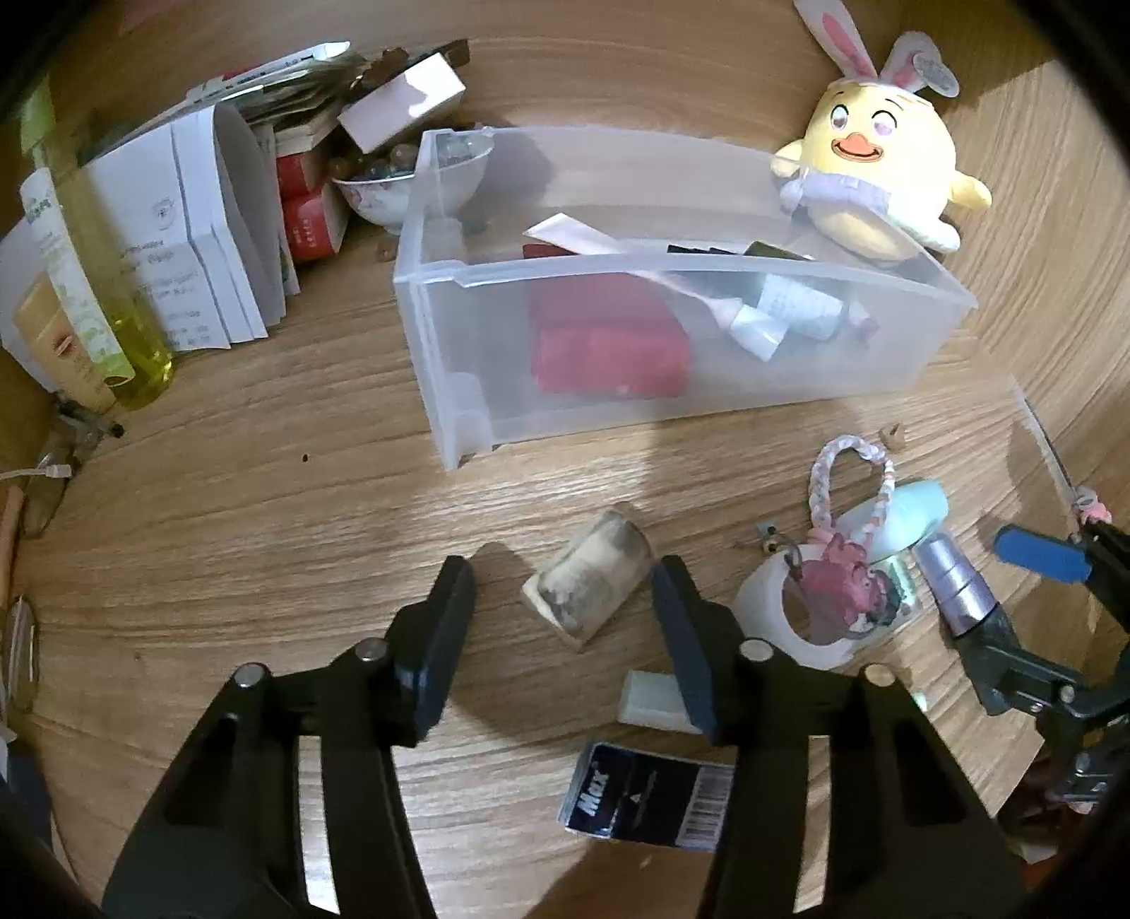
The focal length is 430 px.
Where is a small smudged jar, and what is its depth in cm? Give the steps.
Pixel: (590, 584)
Edge pixels: (563, 546), (623, 604)
Size in the image = √((623 − 563)² + (604 − 546)²) = 83 px
True size ≈ 2.5 cm
Depth = focal length × true size / size in the image = 430 × 2.5 / 83 = 13.0 cm
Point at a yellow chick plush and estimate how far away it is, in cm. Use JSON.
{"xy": [876, 177], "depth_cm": 21.8}
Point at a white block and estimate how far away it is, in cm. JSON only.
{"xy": [650, 697], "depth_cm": 9.7}
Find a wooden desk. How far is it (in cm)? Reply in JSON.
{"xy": [248, 510], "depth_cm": 13.4}
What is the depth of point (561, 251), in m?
0.214
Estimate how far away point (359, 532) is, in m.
0.133
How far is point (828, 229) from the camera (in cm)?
23.2
